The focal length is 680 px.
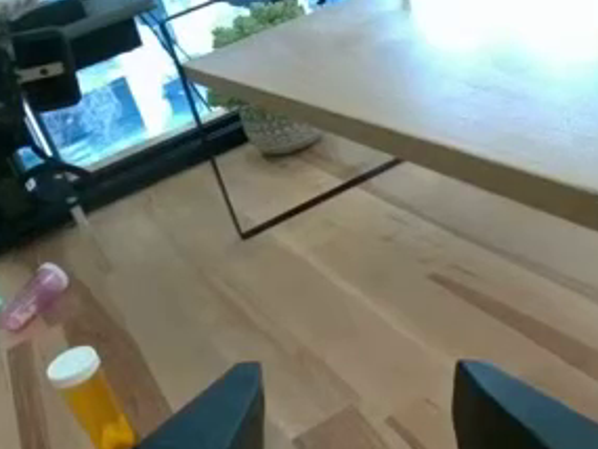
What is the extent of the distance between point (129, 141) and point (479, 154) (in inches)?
28.28

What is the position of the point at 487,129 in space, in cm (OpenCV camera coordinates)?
(6.4, -3.2, 23.1)

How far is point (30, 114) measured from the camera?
0.77 meters

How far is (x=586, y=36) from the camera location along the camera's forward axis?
0.29m

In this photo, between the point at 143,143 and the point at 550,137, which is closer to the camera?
the point at 550,137

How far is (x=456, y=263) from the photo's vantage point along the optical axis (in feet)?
1.43

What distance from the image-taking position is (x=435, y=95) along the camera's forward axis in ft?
0.91

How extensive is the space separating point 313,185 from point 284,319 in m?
0.20

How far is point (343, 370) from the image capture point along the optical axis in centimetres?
37.4

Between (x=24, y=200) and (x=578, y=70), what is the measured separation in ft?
1.95

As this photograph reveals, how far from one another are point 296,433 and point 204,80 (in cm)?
23.8

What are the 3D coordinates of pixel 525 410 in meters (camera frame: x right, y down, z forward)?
(0.028, 0.023, 0.083)

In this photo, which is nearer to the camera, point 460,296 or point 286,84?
point 286,84

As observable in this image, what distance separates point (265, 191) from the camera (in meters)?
0.63

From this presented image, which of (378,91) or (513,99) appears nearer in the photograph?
(513,99)

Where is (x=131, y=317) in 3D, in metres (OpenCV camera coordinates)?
(-0.122, 0.069, 0.495)

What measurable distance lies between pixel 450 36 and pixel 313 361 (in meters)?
0.19

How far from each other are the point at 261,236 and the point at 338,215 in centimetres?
6.5

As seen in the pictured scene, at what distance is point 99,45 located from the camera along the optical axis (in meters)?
1.06

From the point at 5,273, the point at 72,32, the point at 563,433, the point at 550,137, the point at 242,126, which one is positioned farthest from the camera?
the point at 72,32

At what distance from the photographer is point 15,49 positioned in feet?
1.84

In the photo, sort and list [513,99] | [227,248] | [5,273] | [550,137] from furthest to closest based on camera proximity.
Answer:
[5,273]
[227,248]
[513,99]
[550,137]

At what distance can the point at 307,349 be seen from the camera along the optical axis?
1.312ft
